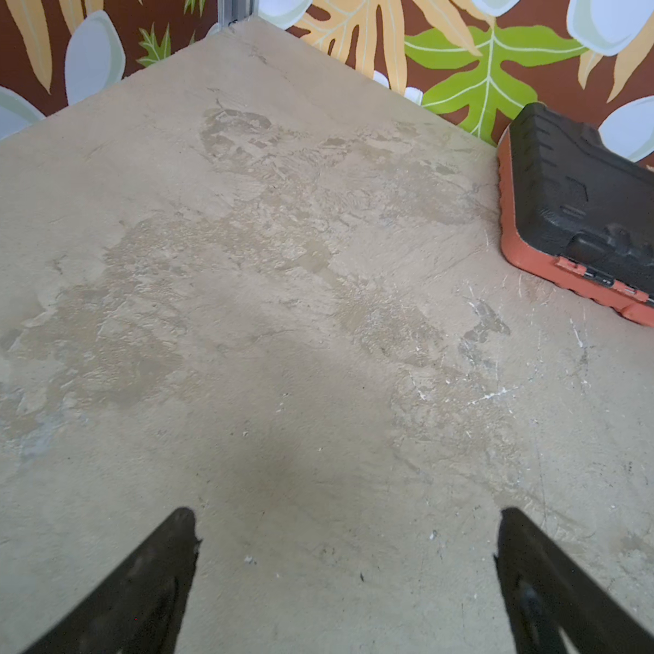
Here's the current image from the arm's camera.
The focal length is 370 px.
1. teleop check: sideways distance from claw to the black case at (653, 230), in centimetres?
Right 25.9 cm
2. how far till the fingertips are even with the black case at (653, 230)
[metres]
Around 0.242 m
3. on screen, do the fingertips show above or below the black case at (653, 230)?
Below
